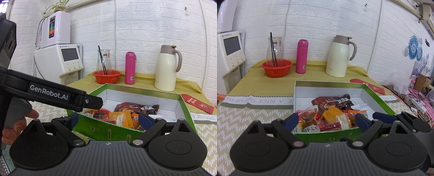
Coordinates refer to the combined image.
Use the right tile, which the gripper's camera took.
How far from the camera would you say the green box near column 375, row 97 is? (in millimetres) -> Around 343 millimetres
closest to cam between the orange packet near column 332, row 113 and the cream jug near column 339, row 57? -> The orange packet
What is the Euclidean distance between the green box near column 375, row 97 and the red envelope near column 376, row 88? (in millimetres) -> Around 254 millimetres
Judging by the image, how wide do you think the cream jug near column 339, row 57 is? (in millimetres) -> Around 150 millimetres
